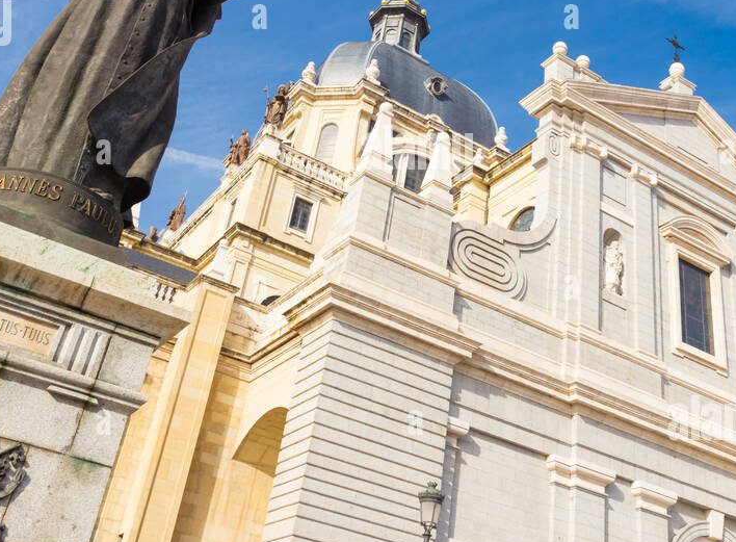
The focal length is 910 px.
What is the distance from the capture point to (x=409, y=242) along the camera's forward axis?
17039mm

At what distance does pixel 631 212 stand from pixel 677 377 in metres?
4.12

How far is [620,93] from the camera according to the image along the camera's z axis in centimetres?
2267

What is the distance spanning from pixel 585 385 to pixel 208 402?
7.28m

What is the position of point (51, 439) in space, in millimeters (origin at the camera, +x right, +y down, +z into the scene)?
(-1585, 838, 4726)

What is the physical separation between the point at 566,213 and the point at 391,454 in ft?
26.0

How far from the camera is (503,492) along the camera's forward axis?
16.4 m

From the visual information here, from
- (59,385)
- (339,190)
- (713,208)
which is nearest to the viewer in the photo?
(59,385)

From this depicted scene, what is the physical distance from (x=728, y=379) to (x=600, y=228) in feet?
15.7

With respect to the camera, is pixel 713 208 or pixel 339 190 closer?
pixel 713 208

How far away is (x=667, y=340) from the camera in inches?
811

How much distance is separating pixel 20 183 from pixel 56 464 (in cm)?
161

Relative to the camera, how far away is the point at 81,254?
4.98 m

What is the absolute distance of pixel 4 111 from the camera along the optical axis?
5.59 m

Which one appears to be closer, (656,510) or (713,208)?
(656,510)

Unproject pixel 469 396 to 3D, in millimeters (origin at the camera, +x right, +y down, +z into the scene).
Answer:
(1859, 2279, 16647)

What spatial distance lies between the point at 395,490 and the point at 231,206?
1890 cm

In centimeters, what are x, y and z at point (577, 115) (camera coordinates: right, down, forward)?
(510, -376, 2159)

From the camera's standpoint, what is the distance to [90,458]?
4.81m

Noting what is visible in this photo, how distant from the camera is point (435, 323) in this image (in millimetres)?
16076

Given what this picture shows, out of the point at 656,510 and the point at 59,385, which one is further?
the point at 656,510

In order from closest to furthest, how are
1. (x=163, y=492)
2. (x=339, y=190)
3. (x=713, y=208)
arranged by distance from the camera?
(x=163, y=492), (x=713, y=208), (x=339, y=190)

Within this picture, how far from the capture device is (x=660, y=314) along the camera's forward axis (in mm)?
20723
